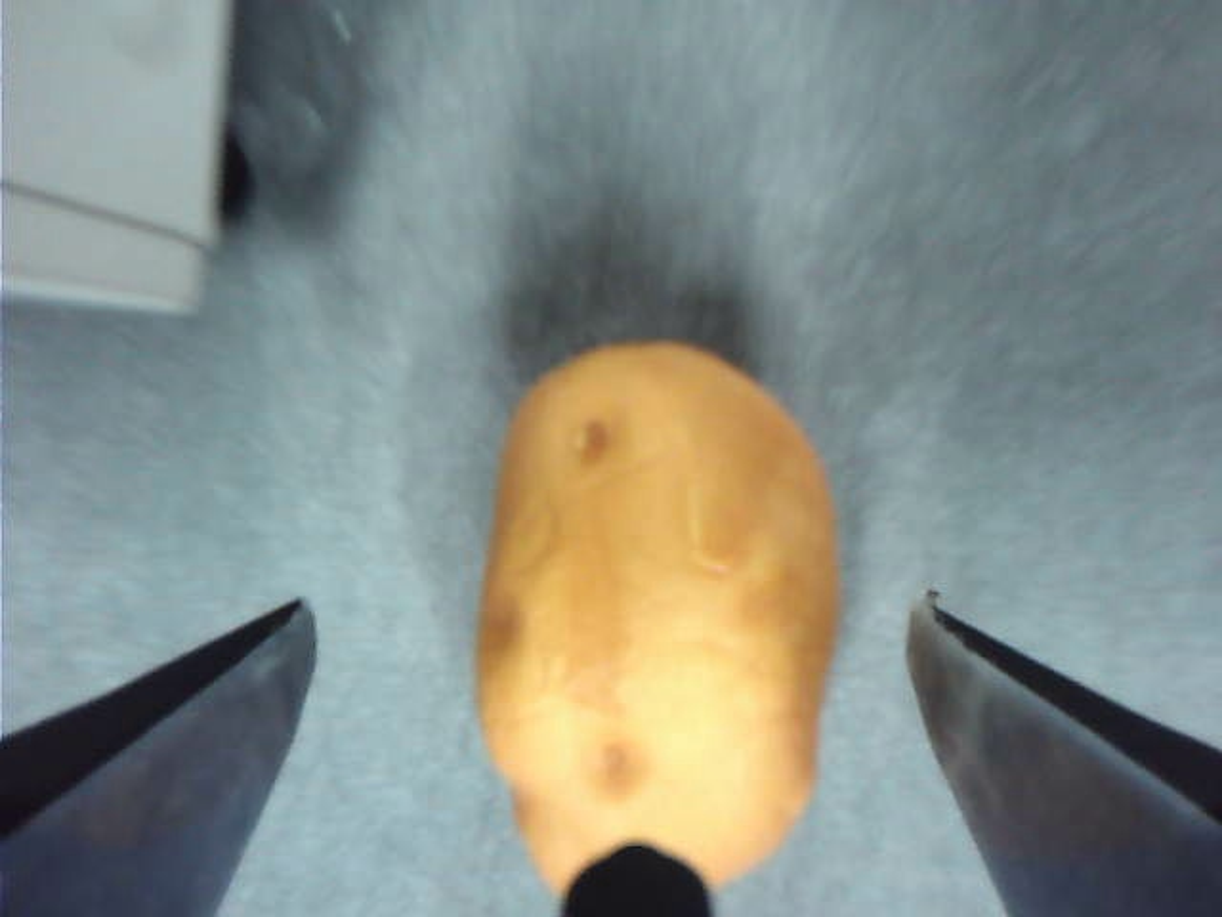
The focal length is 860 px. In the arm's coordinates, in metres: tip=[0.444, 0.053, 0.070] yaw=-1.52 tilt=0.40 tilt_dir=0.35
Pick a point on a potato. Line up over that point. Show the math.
Potato: pixel (659, 610)
Going straight down, the gripper lands at: (625, 622)
Offset right in the picture ≈ 0.006 m
Offset up in the picture ≈ 0.003 m
Picture right, in the arm's axes = (cos(yaw), sin(yaw)) = (cos(-1.52), sin(-1.52)) = (0.051, -0.999)
Picture up, in the arm's axes = (-sin(yaw), cos(yaw)) = (0.999, 0.051)
Move = offset right × picture right + offset up × picture up = 0.006 × (0.051, -0.999) + 0.003 × (0.999, 0.051) = (0.003, -0.006) m
Target = tip + move = (0.444, 0.053) + (0.003, -0.006) = (0.447, 0.047) m
Length of the move = √(0.003² + (-0.006)²) = 0.007 m
Lined up already (within 0.02 m)? 0.007 < 0.02, so yes
